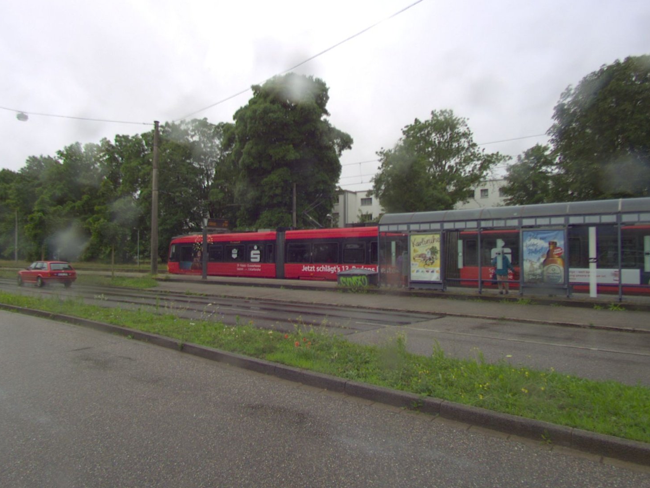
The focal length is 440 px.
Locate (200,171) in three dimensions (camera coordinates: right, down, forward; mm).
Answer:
(-13937, -7953, 48425)

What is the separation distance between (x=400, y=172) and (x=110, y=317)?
138 feet

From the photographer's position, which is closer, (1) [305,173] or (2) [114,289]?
(2) [114,289]

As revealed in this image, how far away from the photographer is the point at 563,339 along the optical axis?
47.8ft

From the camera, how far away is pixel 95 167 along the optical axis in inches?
2671

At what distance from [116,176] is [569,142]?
5422cm

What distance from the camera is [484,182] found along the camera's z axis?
71.9 meters

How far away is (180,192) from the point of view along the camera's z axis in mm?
44987

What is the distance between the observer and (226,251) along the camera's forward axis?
104ft

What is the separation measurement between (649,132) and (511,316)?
1404 inches

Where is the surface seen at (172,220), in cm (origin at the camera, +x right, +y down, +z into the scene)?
(-1613, -238, 4545)

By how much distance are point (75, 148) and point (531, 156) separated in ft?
213

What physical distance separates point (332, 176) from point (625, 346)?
36.4 m

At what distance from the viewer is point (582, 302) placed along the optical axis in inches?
562

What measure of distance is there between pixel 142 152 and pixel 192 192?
45.1 feet

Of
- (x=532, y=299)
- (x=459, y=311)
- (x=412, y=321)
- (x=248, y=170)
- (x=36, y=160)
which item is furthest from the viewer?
(x=36, y=160)

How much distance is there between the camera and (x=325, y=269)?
26.5m

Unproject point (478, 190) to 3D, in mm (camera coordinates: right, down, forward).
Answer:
(23827, -8171, 72310)

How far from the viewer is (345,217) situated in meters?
78.2

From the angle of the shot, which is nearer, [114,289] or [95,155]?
[114,289]

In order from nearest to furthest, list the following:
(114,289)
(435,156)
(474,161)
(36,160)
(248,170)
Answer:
(114,289)
(248,170)
(435,156)
(474,161)
(36,160)

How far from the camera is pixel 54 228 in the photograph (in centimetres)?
3007

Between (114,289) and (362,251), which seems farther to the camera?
(362,251)
